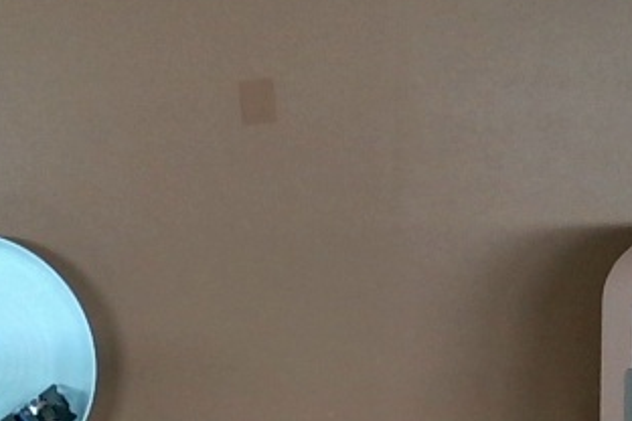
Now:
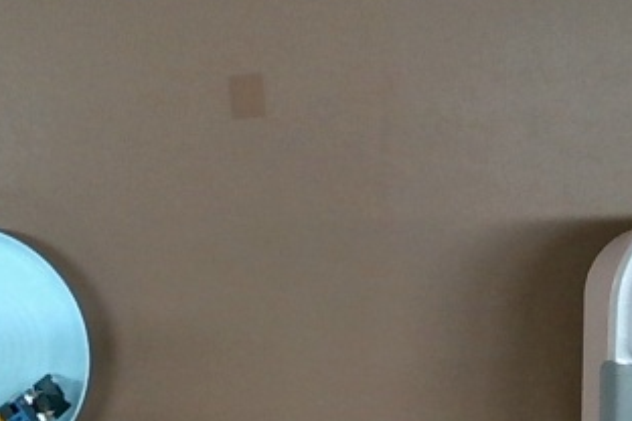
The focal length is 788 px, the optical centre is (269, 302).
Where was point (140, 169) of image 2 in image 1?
[149, 175]
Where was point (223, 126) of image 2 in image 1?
[233, 131]
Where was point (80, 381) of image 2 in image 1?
[85, 392]
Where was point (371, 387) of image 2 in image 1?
[384, 398]
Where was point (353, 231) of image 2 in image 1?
[365, 238]
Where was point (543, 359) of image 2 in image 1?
[560, 368]
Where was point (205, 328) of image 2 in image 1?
[214, 338]
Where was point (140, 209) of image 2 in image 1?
[149, 216]
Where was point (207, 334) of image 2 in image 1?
[216, 344]
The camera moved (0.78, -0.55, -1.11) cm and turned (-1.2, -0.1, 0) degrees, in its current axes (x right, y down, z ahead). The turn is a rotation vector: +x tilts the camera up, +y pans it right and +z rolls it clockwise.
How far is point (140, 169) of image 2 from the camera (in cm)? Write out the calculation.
Match in image 1: (149, 175)
Lens distortion: small
Without the rotation = (149, 175) rotated by (1.2, 0.1, 0) degrees = (150, 158)
Disparity in y = 158 - 169 = -11 px
Pixels from centre = 158 - 302 = -144 px
Depth = (focal length × move down - pixels from centre × move ahead) / disparity = (788 × (-0.55) - (-144) × (-1.11)) / (-11) = (-433.4 - 159.84) / (-11) = -593.24 / (-11) = 53.9 cm
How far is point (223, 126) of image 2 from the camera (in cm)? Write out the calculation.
Match in image 1: (233, 131)
Lens distortion: small
Without the rotation = (233, 131) rotated by (1.2, 0.1, 0) degrees = (234, 114)
Disparity in y = 114 - 126 = -12 px
Pixels from centre = 114 - 302 = -188 px
Depth = (focal length × move down - pixels from centre × move ahead) / disparity = (788 × (-0.55) - (-188) × (-1.11)) / (-12) = (-433.4 - 208.68) / (-12) = -642.08 / (-12) = 53.5 cm
